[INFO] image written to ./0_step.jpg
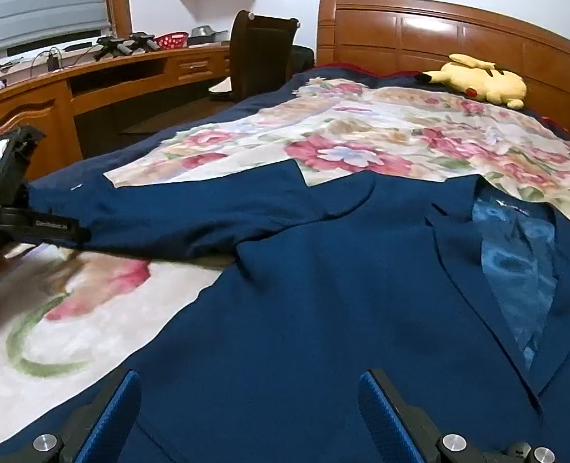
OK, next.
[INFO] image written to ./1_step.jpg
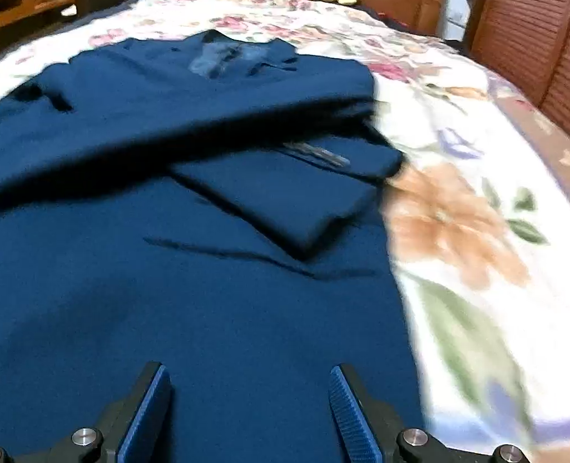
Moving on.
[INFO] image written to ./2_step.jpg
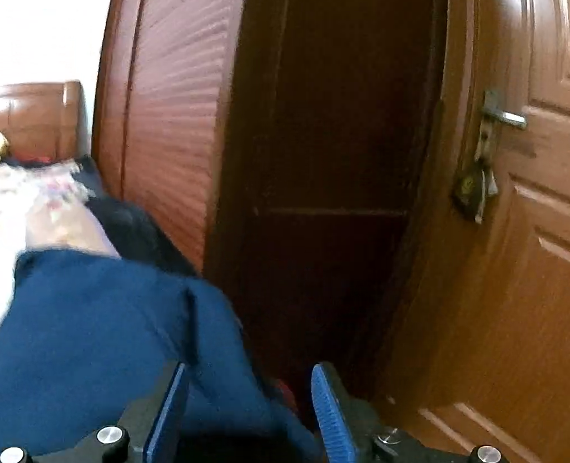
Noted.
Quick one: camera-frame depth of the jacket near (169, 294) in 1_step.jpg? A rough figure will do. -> around 6 inches
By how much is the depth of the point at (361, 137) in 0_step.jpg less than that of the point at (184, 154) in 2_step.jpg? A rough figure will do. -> 6 inches
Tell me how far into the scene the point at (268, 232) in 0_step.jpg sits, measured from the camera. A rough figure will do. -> around 8 inches
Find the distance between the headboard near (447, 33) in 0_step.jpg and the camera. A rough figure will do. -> around 50 inches
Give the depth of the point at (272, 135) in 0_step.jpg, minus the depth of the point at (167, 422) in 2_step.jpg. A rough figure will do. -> 14 inches
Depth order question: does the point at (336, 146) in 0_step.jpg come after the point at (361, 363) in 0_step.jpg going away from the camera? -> yes
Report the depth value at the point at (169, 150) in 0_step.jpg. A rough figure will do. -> around 15 inches
